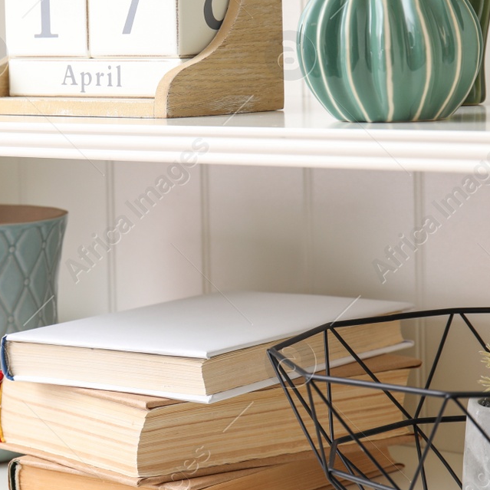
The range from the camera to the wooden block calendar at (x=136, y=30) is 896 mm.
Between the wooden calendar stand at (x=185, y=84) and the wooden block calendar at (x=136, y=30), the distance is 45 mm.
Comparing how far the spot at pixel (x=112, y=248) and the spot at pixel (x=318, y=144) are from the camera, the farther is the spot at pixel (x=112, y=248).
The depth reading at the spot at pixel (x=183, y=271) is 1101 mm.
